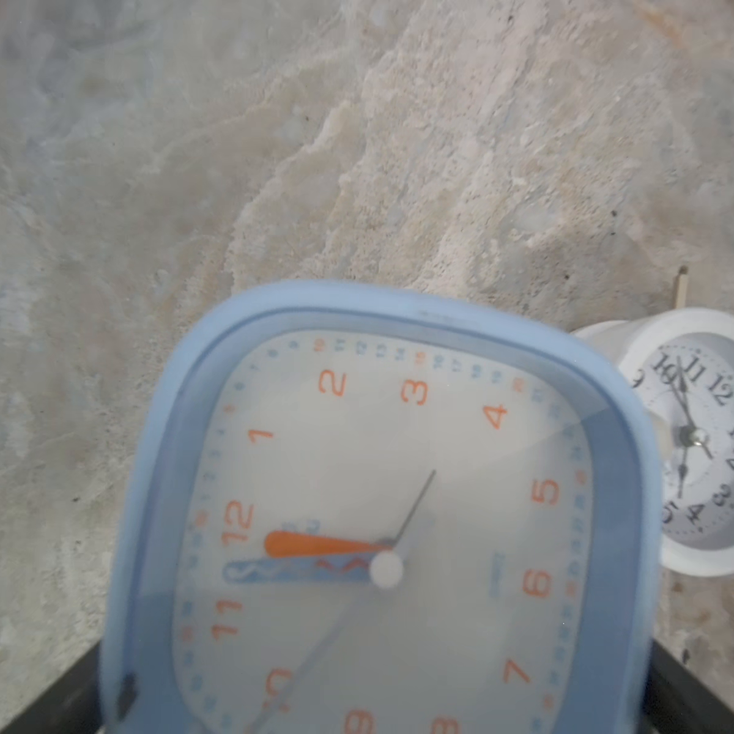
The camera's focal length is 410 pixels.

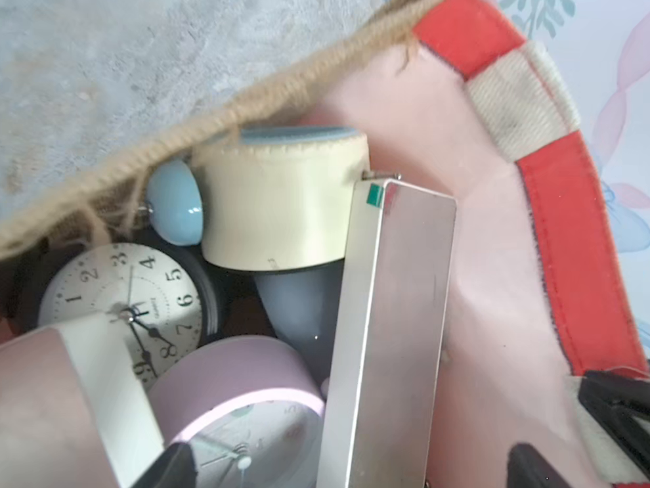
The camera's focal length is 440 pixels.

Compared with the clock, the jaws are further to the right in the image.
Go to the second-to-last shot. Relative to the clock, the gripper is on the left.
